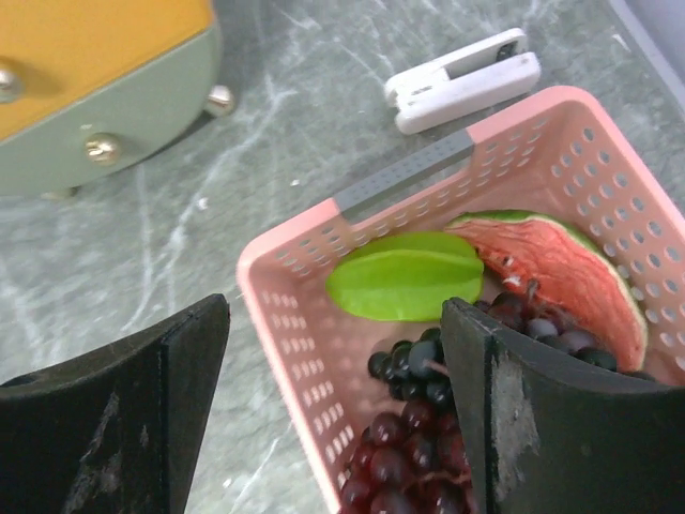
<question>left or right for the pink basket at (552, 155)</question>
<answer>right</answer>
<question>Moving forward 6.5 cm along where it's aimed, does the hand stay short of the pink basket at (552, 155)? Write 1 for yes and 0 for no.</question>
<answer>1</answer>
